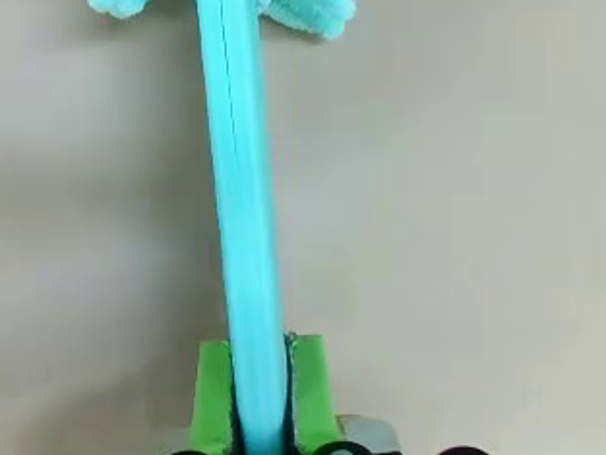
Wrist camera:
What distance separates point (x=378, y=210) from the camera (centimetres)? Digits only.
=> 18.9
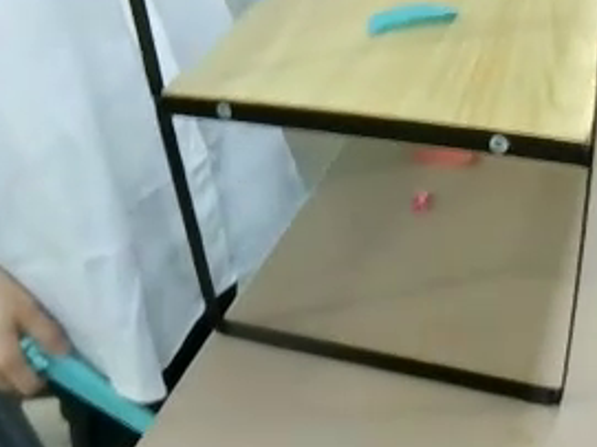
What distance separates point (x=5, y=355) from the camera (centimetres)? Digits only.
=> 62.2
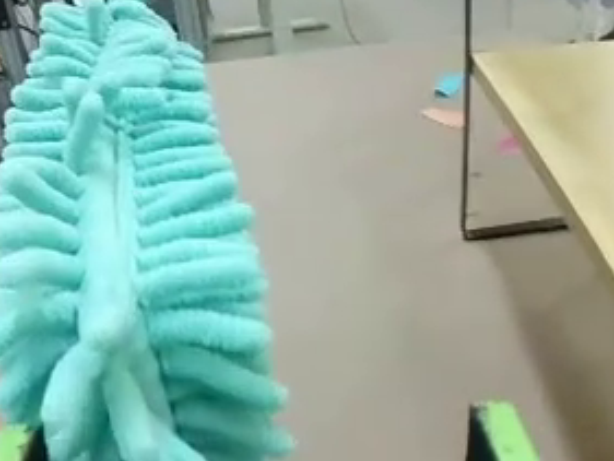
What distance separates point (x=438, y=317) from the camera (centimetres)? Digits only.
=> 56.2
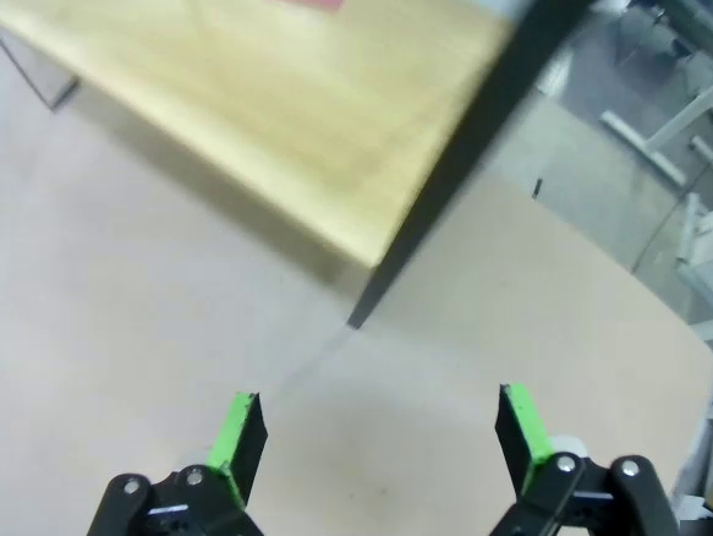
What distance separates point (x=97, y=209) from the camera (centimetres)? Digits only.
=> 36.0
